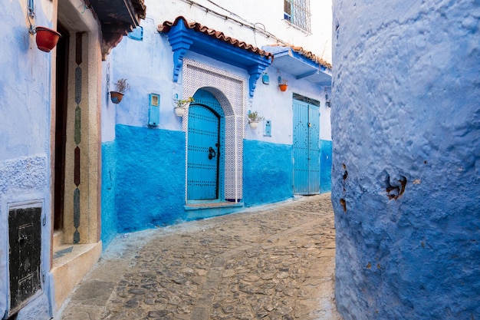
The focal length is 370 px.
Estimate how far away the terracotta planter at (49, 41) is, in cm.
249.0
